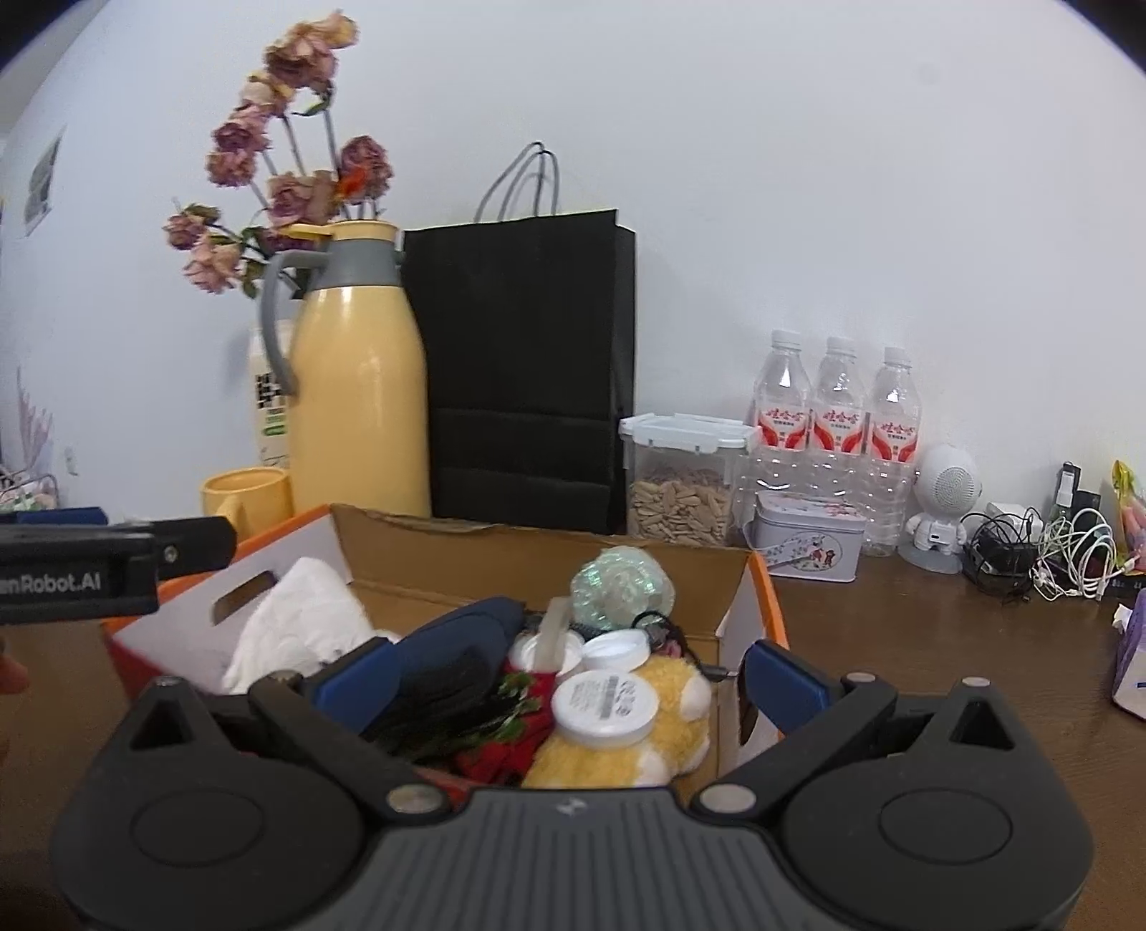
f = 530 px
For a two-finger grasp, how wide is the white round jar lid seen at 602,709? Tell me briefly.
Something like 3.9 cm.

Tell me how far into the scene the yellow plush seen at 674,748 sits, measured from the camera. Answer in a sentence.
It's roughly 19.4 cm from the lens.

